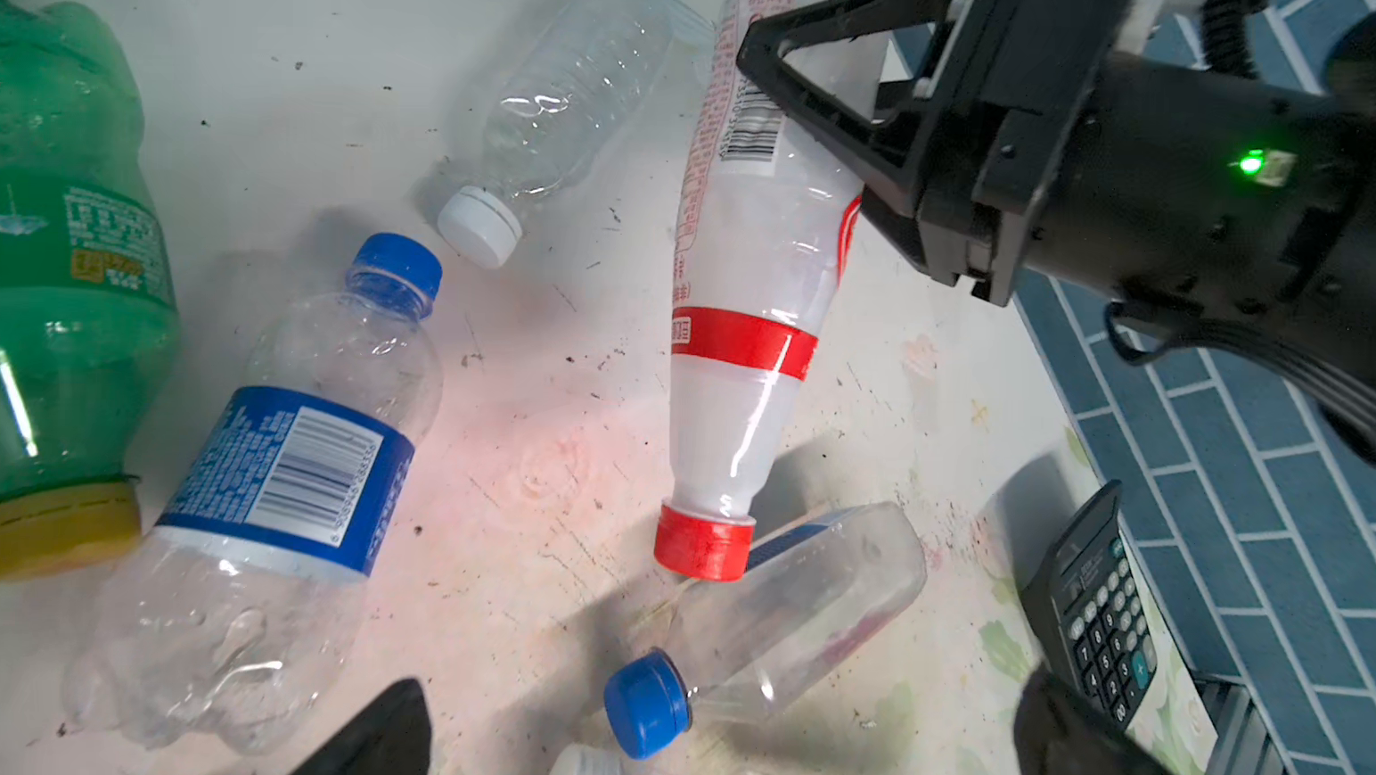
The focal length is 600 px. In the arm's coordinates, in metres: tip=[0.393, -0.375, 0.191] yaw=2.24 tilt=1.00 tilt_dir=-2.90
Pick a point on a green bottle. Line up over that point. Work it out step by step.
Green bottle: at (32, 314)
Going straight down, the gripper lands at: (465, 666)
Error right in the image: about -0.131 m
Error up in the image: about 0.082 m
Image right, in the arm's axes = (cos(yaw), sin(yaw)) = (cos(2.24), sin(2.24)) = (-0.620, 0.784)
Image up, in the arm's axes = (-sin(yaw), cos(yaw)) = (-0.784, -0.620)
Move = error right * image right + error up * image up = -0.131 * (-0.620, 0.784) + 0.082 * (-0.784, -0.620) = (0.017, -0.154) m
Target = tip + move = (0.393, -0.375) + (0.017, -0.154) = (0.410, -0.529) m
Distance to move = sqrt(0.017^2 + (-0.154)^2) = 0.155 m
Lined up already (within 0.02 m)? 0.155 >= 0.02, so no
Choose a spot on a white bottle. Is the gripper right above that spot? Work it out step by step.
White bottle: at (769, 206)
Going straight down, the gripper lands at: (465, 666)
Error right in the image: about 0.038 m
Error up in the image: about 0.120 m
Image right, in the arm's axes = (cos(yaw), sin(yaw)) = (cos(2.24), sin(2.24)) = (-0.620, 0.784)
Image up, in the arm's axes = (-sin(yaw), cos(yaw)) = (-0.784, -0.620)
Move = error right * image right + error up * image up = 0.038 * (-0.620, 0.784) + 0.120 * (-0.784, -0.620) = (-0.118, -0.045) m
Target = tip + move = (0.393, -0.375) + (-0.118, -0.045) = (0.275, -0.420) m
Distance to move = sqrt((-0.118)^2 + (-0.045)^2) = 0.126 m
Lined up (within 0.02 m)? 0.126 >= 0.02, so no
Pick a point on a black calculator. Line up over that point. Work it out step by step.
Black calculator: at (1084, 604)
Going straight down, the gripper lands at: (465, 666)
Error right in the image: about 0.392 m
Error up in the image: about 0.024 m
Image right, in the arm's axes = (cos(yaw), sin(yaw)) = (cos(2.24), sin(2.24)) = (-0.620, 0.784)
Image up, in the arm's axes = (-sin(yaw), cos(yaw)) = (-0.784, -0.620)
Move = error right * image right + error up * image up = 0.392 * (-0.620, 0.784) + 0.024 * (-0.784, -0.620) = (-0.262, 0.292) m
Target = tip + move = (0.393, -0.375) + (-0.262, 0.292) = (0.131, -0.083) m
Distance to move = sqrt((-0.262)^2 + 0.292^2) = 0.392 m
Lined up already (within 0.02 m)? 0.392 >= 0.02, so no
